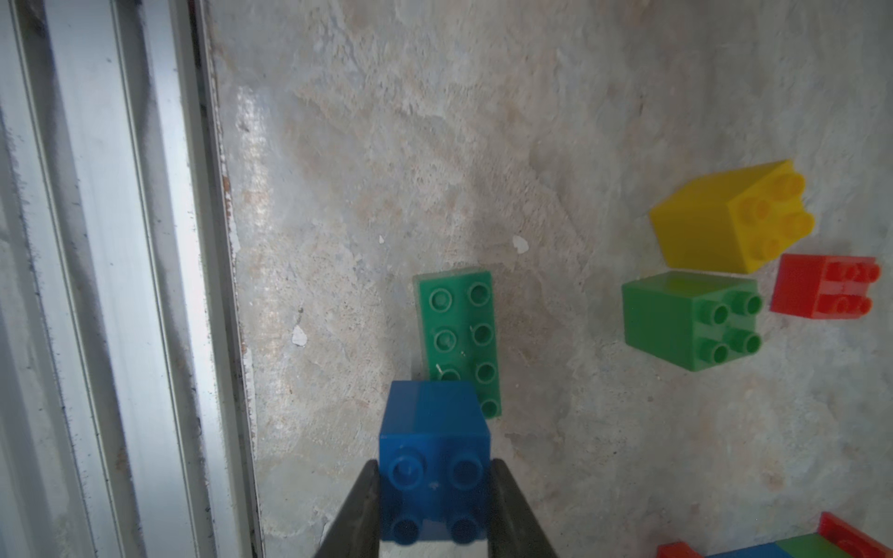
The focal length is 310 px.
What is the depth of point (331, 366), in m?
0.15
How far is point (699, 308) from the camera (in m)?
0.13
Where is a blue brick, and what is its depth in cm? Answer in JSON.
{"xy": [435, 433], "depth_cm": 8.8}
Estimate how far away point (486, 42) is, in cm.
13.3
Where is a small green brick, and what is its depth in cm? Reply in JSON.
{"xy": [457, 324], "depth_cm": 13.1}
